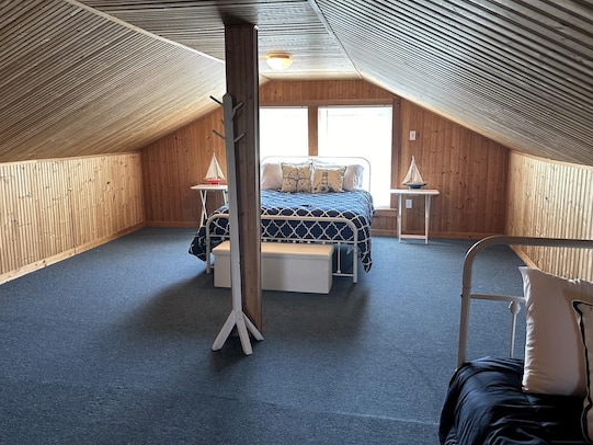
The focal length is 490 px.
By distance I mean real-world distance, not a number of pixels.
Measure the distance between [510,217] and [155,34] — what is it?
4460mm

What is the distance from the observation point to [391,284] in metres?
4.48

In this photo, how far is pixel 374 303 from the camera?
4.03 metres

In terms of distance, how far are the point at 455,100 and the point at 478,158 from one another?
93.7 inches

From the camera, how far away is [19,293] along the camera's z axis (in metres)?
4.19

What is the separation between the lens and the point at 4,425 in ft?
7.69

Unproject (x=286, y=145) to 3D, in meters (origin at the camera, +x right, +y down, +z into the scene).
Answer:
(-0.14, -1.06, 6.71)

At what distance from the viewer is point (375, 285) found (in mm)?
4456

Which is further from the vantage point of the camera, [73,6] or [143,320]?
[143,320]

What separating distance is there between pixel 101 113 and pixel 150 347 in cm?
256

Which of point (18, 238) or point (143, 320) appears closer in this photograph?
point (143, 320)

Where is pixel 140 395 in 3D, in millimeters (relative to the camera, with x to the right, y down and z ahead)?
(-831, 919, 2630)

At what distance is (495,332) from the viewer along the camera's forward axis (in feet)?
11.2

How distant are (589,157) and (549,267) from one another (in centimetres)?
151

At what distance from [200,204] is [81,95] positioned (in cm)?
298

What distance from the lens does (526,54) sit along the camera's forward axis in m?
1.76

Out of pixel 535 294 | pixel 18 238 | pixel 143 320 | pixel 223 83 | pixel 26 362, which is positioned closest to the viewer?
pixel 535 294

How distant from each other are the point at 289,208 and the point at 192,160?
2.64 metres

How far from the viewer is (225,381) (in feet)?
9.10

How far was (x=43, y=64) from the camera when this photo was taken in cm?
321

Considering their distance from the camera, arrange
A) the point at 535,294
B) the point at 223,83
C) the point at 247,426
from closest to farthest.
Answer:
the point at 535,294, the point at 247,426, the point at 223,83

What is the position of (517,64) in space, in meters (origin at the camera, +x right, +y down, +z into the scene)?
(0.87, -0.62, 1.94)
